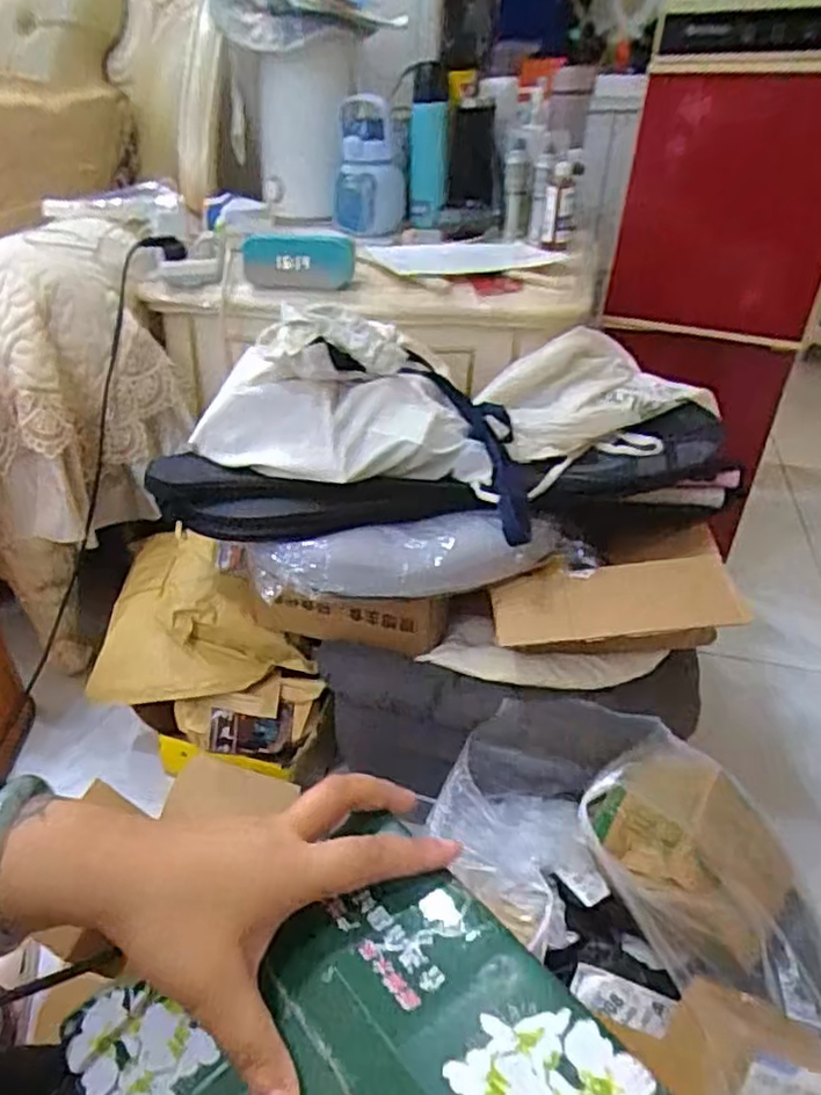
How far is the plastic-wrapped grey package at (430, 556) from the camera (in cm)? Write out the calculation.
Edges: (255, 585), (566, 538)
Real size: about 36.0 cm
Size in the image = sqrt((566 - 255)^2 + (585 - 538)^2) = 315 px
Focal length: about 760 px
Depth = focal length * real size / size in the image = 760 * 36.0 / 315 = 86.9 cm
